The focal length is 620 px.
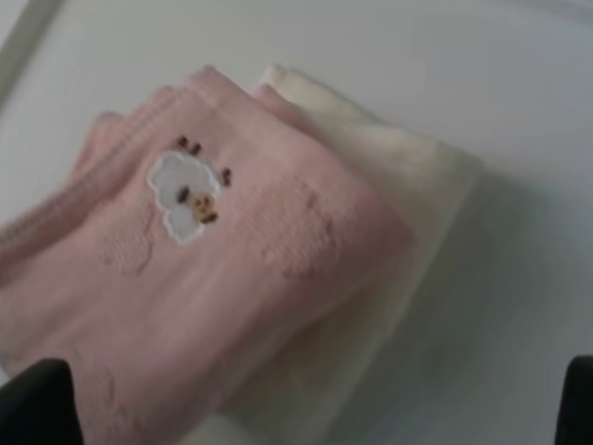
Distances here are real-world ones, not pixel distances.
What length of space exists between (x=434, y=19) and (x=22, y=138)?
22.3 cm

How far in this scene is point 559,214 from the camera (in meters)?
0.261

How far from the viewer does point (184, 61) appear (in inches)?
12.53

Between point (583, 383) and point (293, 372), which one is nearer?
point (583, 383)

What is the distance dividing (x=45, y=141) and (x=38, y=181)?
22 millimetres

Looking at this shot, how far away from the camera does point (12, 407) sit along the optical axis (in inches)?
3.81

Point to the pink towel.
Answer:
(191, 276)

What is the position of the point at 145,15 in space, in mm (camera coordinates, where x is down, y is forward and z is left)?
(-109, 329, 80)

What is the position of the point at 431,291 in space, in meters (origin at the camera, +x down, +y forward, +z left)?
(0.030, 0.272, -0.059)

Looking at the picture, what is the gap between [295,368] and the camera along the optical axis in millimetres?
258

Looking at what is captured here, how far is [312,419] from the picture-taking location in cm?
26.1

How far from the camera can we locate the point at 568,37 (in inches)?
10.79

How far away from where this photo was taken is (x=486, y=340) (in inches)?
10.26

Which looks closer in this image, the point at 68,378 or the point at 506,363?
the point at 68,378

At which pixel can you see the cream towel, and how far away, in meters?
(396, 276), 0.260 meters

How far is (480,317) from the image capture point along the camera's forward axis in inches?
10.34

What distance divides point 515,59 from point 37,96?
24.6 cm

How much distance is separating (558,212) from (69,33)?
0.871ft
